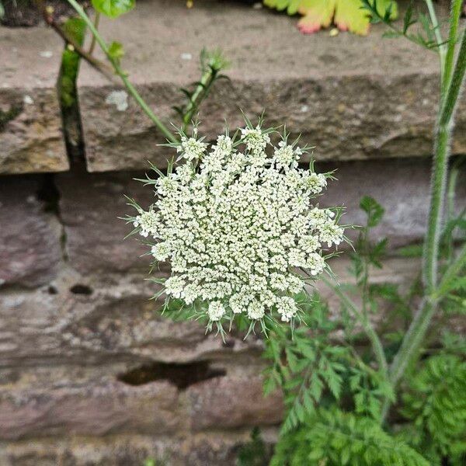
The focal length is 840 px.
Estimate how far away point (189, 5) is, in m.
0.475
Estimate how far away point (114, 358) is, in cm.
52.4
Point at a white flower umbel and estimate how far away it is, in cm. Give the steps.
Pixel: (240, 227)
Endpoints: (195, 132), (274, 318)
Size in the image = √((274 - 195)² + (318 - 132)²) = 202 px
Physical size ≈ 8.5 cm
Distance from the camera = focal length × physical size / size in the image = 840 × 8.5 / 202 = 35.3 cm
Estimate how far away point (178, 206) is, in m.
0.362
